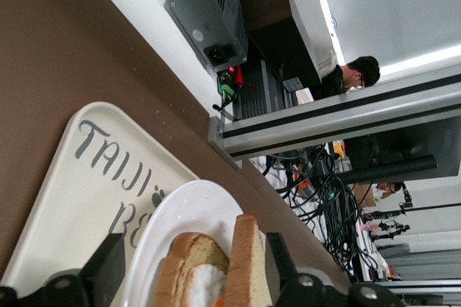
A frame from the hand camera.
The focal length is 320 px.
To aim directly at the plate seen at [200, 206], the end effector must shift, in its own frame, down.
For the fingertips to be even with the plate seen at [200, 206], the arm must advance 12.1 centimetres.
